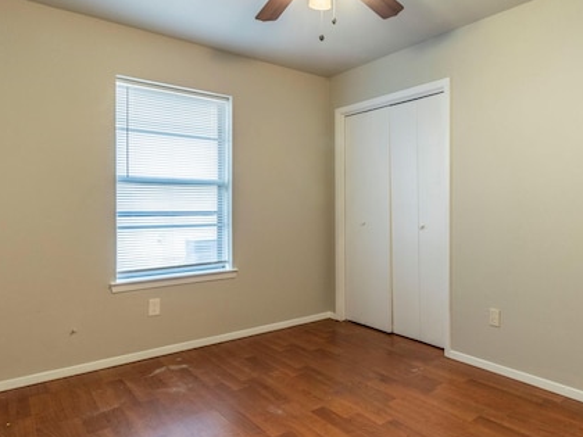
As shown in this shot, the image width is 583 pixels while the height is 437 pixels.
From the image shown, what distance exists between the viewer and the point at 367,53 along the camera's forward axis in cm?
341

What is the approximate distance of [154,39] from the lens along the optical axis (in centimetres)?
319

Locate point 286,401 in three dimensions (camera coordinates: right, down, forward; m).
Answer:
(-0.02, 1.07, 2.40)

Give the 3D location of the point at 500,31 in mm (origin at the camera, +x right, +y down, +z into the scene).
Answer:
(1401, -1255, 2586)

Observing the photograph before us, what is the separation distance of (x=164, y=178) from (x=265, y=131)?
0.98 metres

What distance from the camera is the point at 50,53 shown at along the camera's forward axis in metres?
2.84

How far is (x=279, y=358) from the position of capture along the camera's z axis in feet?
10.1

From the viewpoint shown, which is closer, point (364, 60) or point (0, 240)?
point (0, 240)

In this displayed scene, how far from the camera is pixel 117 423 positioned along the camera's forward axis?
89.5 inches

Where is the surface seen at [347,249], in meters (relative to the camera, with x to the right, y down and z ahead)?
(0.57, 0.30, 4.01)

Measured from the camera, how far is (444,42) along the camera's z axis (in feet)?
9.64

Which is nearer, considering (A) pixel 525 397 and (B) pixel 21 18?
(A) pixel 525 397

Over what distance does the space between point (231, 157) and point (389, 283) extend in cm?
177

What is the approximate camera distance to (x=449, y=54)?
2917mm

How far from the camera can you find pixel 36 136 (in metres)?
2.82

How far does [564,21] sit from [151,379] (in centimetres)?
343

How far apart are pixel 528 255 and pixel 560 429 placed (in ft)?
3.30

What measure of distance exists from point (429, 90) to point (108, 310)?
2.88 meters

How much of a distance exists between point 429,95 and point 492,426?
2353mm

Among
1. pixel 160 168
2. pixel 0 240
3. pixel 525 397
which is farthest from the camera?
pixel 160 168

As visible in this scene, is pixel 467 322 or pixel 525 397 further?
pixel 467 322

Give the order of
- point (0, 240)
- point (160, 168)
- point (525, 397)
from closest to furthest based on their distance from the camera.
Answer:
1. point (525, 397)
2. point (0, 240)
3. point (160, 168)

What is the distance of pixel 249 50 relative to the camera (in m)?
3.44
